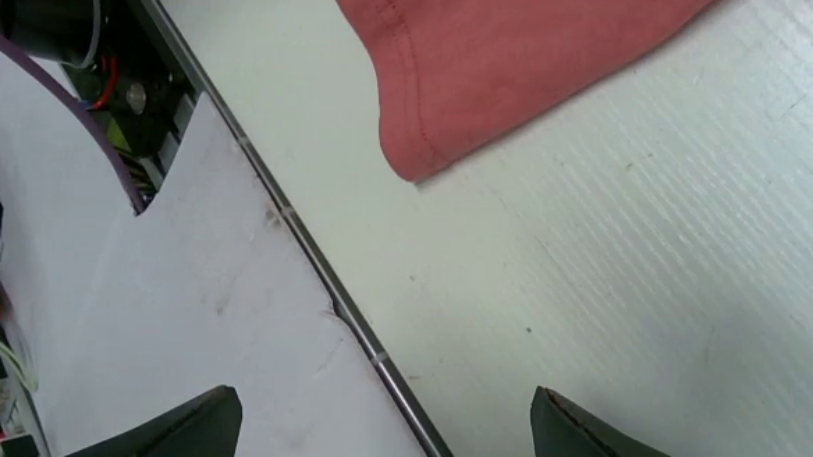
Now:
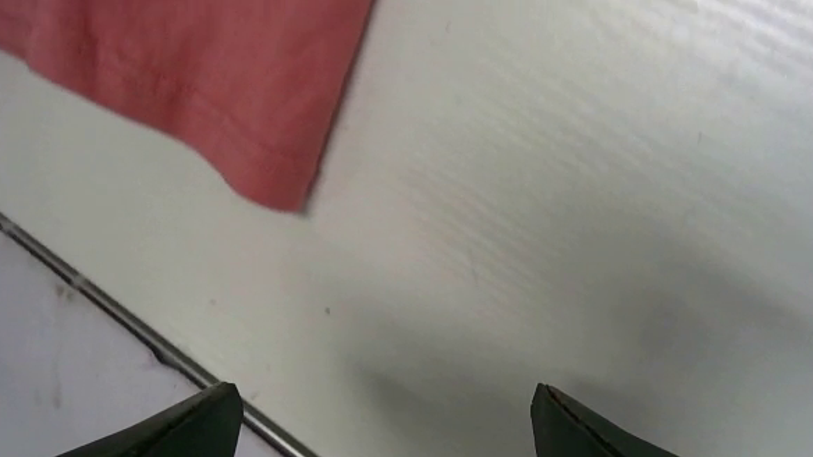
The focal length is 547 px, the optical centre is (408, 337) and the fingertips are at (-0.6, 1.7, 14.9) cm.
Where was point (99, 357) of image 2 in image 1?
[279, 286]
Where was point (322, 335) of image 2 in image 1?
[511, 349]
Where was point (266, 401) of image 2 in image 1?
[425, 387]
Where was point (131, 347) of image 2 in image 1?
[313, 289]
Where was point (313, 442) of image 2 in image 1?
[454, 442]
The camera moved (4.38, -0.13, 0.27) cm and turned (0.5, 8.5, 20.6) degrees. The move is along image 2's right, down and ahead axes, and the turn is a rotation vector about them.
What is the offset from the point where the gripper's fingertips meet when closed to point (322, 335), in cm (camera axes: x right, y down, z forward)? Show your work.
In image 1: (511, 349)
Lens distortion: small
Without the rotation = (511, 349) rotated by (-0.5, -8.5, -20.6) degrees = (429, 331)
Disparity in x = 429 - 322 = 107 px
Pixels from centre = 429 - 408 = 21 px
Depth = (focal length * move right - pixels from centre * move ahead) / disparity = (547 * 4.38 - 21 * 0.27) / 107 = (2395.86 - 5.67) / 107 = 2390.19 / 107 = 22.3 cm
Right of the camera = (x - centre x) * depth / focal length = (322 - 408) * 22.3 / 547 = -3.5 cm
Down from the camera = (y - centre y) * depth / focal length = (335 - 337) * 22.3 / 547 = -0.1 cm
From the fingertips = (right, down, depth) - fingertips = (-3.5, -0.1, 22.3) - (-0.6, 1.7, 14.9) = (-2.9, -1.8, 7.4) cm
If I closed now, would that point be between the fingertips? no
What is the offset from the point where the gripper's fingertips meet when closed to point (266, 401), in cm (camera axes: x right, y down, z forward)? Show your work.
In image 1: (425, 387)
Lens distortion: small
Without the rotation = (425, 387) rotated by (-0.5, -8.5, -20.6) degrees = (363, 397)
Disparity in x = 363 - 266 = 97 px
Pixels from centre = 363 - 408 = -45 px
Depth = (focal length * move right - pixels from centre * move ahead) / disparity = (547 * 4.38 - (-45) * 0.27) / 97 = (2395.86 - (-12.15)) / 97 = 2408.01 / 97 = 24.8 cm
Right of the camera = (x - centre x) * depth / focal length = (266 - 408) * 24.8 / 547 = -6.4 cm
Down from the camera = (y - centre y) * depth / focal length = (401 - 337) * 24.8 / 547 = 2.9 cm
From the fingertips = (right, down, depth) - fingertips = (-6.4, 2.9, 24.8) - (-0.6, 1.7, 14.9) = (-5.8, 1.2, 9.9) cm
If I closed now, would that point be between the fingertips? no
